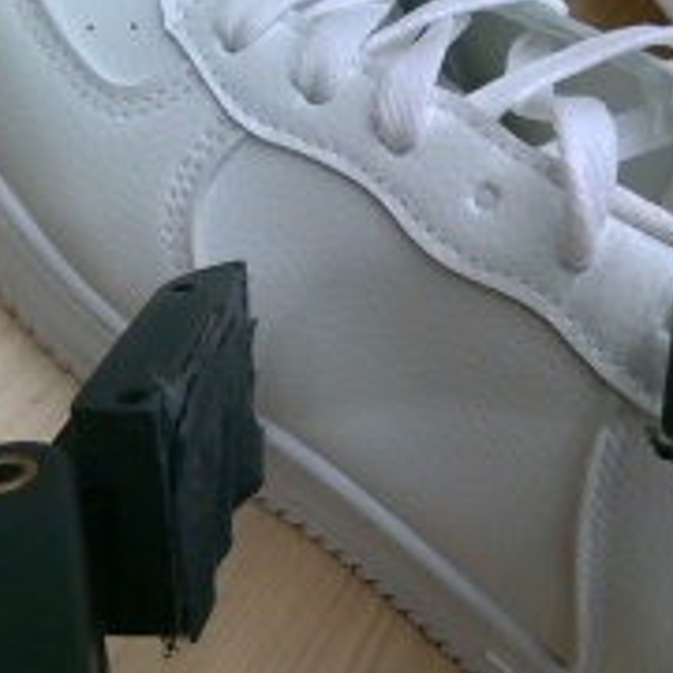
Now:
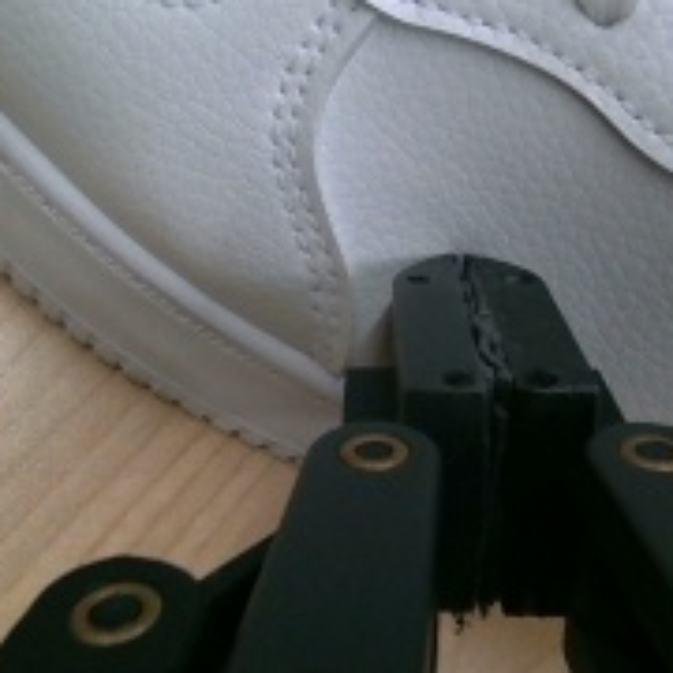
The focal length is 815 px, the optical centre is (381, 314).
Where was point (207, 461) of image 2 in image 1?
hidden
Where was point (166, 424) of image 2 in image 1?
hidden
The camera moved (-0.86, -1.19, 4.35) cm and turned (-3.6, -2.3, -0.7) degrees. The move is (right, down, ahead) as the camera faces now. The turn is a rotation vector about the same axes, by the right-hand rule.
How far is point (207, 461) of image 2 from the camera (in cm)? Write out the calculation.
Match in image 1: hidden, so can't triangulate
Estimated depth ≈ 13.0 cm
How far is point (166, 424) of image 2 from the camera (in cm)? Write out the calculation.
Match in image 1: hidden, so can't triangulate
Estimated depth ≈ 13.0 cm
